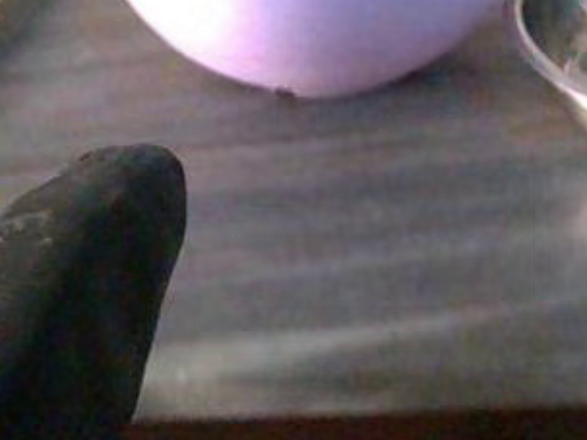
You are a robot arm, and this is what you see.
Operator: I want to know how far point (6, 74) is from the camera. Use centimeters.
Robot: 28.5
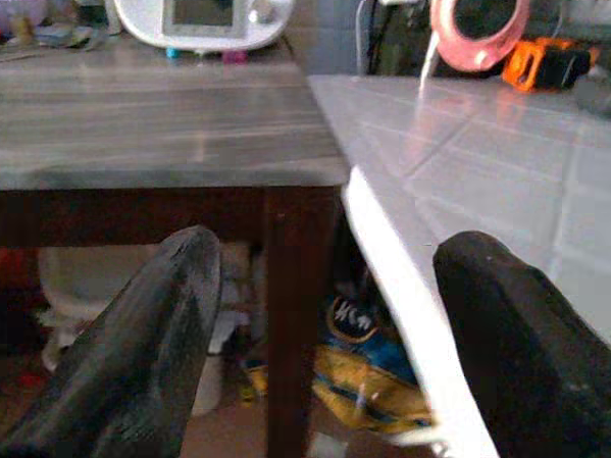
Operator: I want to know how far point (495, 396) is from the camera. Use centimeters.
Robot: 7.6
